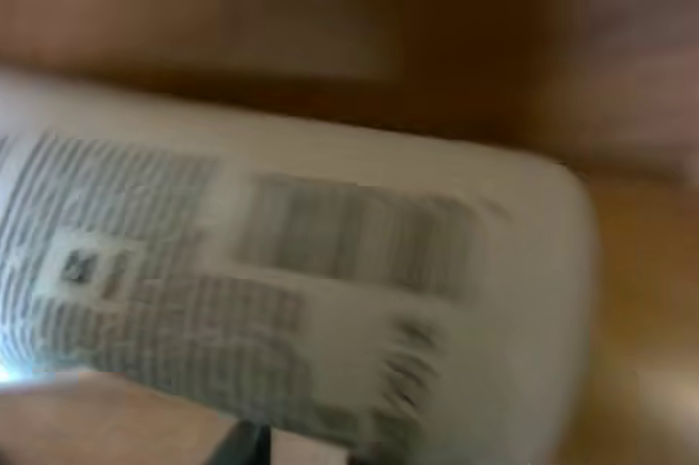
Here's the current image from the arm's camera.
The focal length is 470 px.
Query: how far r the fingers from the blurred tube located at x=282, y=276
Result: Roughly 3.7cm.
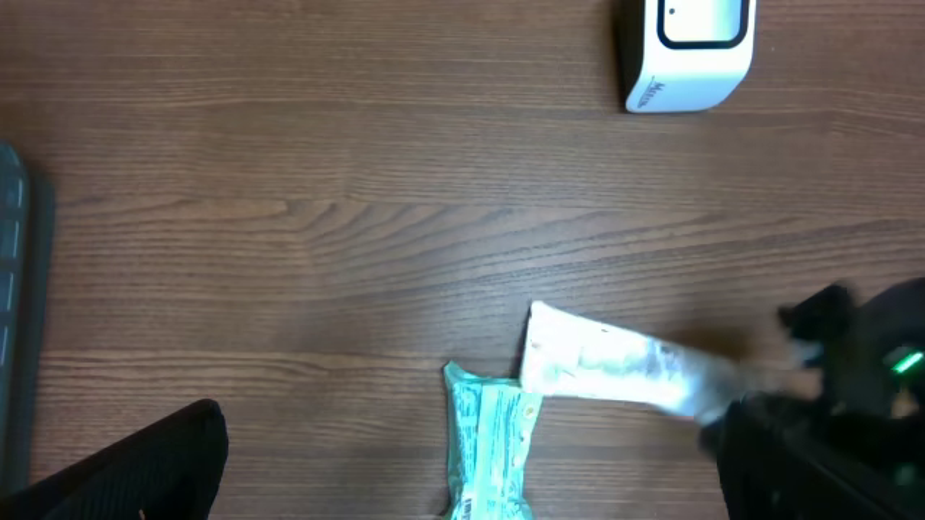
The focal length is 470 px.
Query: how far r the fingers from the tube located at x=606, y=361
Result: Roughly 30.9cm.
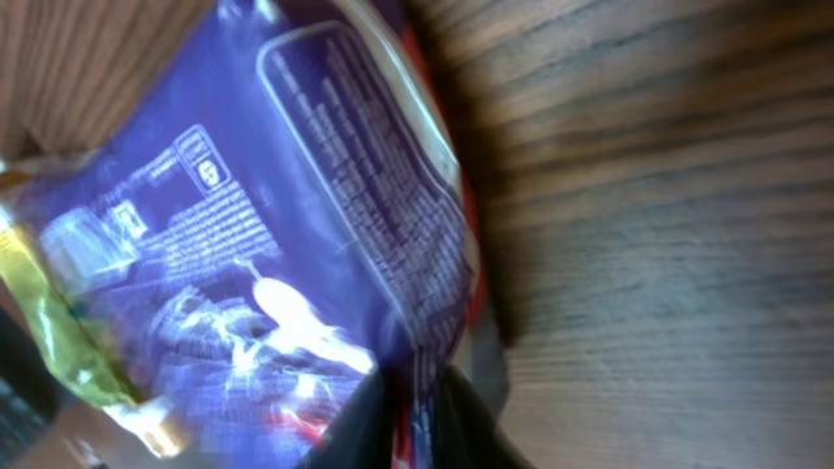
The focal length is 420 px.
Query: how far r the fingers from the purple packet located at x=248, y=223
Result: Roughly 5.1cm.
